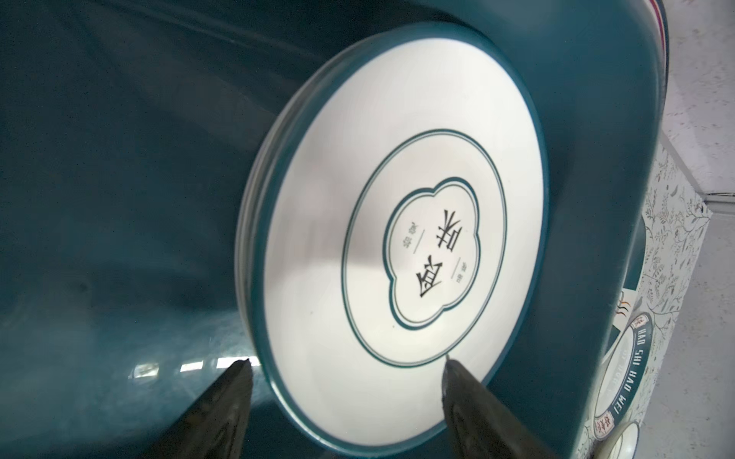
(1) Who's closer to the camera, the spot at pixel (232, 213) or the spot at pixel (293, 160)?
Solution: spot at pixel (293, 160)
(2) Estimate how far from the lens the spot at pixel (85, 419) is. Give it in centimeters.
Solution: 9.6
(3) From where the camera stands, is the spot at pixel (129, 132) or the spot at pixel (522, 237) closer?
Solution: spot at pixel (129, 132)
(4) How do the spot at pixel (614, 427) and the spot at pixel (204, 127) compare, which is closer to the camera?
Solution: spot at pixel (204, 127)
